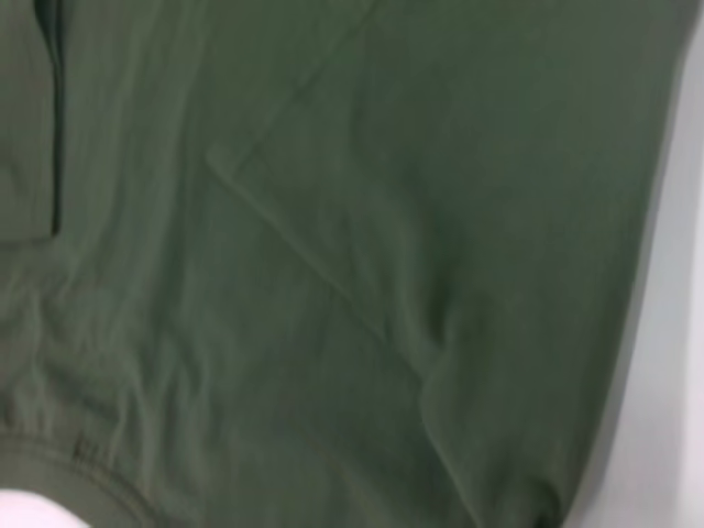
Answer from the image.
please estimate depth for the point at (514, 285)
Answer: 22.3 centimeters
Work out whether the point at (102, 234) or the point at (320, 365) is the more distant one.
Answer: the point at (102, 234)
depth of the point at (205, 374) relative to the point at (647, 491), how much more
Answer: 7.3 centimeters
What's the 3D distance the point at (102, 234) to the point at (205, 374)?
Answer: 9.3 centimeters
Work out how far the point at (150, 307) is from the camera's viewpoint.
Answer: 29.7 centimeters
Tell me the distance from the camera to the point at (41, 127).
Answer: 35.6 centimeters
